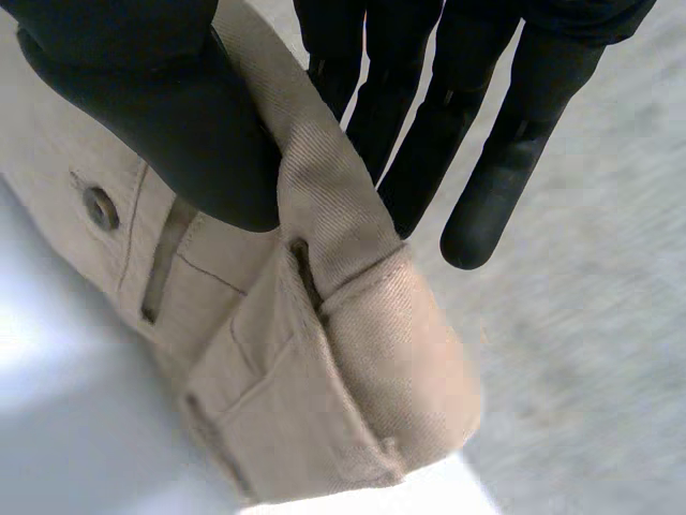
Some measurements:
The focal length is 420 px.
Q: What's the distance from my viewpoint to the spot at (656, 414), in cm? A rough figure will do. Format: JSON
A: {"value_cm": 45}
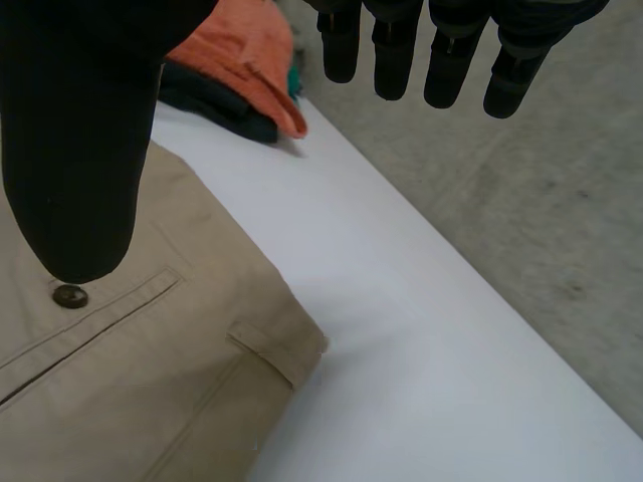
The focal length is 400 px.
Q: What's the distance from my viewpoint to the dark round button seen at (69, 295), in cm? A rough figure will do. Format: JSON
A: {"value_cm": 19}
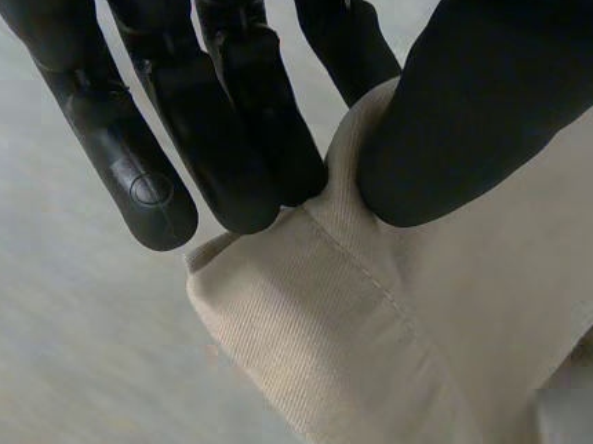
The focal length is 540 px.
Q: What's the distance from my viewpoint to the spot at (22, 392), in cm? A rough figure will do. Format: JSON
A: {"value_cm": 54}
